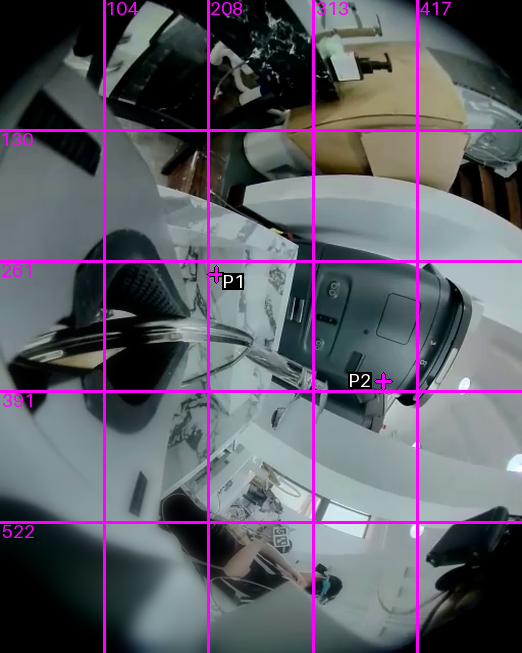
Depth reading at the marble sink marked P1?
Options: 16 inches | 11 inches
11 inches

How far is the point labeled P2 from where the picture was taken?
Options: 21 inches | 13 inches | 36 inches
21 inches

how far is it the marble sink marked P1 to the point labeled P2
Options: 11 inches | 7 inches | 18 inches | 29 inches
29 inches

